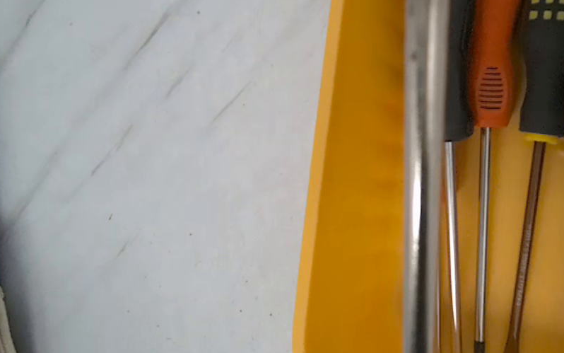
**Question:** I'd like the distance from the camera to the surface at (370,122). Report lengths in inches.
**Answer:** Somewhere near 7.4 inches.

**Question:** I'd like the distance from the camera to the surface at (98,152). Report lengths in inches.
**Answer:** Somewhere near 13.8 inches.

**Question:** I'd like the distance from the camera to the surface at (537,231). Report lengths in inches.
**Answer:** Somewhere near 7.2 inches.

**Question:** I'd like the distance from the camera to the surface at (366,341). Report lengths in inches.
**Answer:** Somewhere near 7.9 inches.

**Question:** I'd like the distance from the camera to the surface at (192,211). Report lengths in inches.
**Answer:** Somewhere near 11.9 inches.

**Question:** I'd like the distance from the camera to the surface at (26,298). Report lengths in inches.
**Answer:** Somewhere near 15.4 inches.

